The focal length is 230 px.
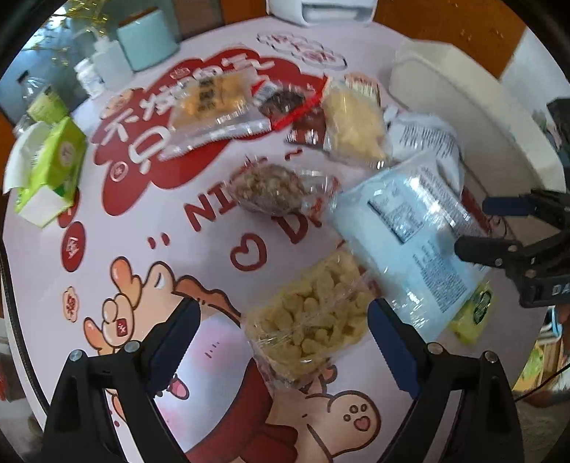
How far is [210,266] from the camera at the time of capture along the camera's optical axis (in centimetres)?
17.0

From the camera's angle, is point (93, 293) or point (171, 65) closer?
point (93, 293)

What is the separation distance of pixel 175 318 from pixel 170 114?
266mm

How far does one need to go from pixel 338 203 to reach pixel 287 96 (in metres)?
0.14

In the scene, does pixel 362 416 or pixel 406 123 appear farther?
pixel 406 123

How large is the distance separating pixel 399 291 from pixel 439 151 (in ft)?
0.45

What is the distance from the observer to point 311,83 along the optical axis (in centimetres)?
25.6

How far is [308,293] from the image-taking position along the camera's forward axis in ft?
0.45

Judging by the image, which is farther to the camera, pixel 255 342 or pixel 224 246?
pixel 224 246

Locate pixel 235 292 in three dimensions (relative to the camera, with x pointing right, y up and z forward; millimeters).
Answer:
(-37, -46, 163)

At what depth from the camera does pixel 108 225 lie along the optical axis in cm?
18.2

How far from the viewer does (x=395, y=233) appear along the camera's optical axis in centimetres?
15.5

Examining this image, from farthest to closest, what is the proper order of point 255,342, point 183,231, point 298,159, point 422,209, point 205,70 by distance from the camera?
1. point 205,70
2. point 298,159
3. point 183,231
4. point 422,209
5. point 255,342

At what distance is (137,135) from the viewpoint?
8.91 inches

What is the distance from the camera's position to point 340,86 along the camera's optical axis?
0.603ft

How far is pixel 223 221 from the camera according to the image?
7.22 inches

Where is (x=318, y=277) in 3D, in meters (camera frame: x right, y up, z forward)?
(0.021, -0.030, 0.142)

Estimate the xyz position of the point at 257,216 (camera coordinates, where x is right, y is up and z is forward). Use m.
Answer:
(-0.022, 0.012, 0.185)

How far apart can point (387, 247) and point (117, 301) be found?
0.23m

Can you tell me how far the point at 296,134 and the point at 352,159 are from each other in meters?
0.06

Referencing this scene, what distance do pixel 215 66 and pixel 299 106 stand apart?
194mm

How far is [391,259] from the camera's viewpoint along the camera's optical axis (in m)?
0.15

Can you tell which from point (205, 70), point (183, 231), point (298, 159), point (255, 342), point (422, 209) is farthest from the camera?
point (205, 70)
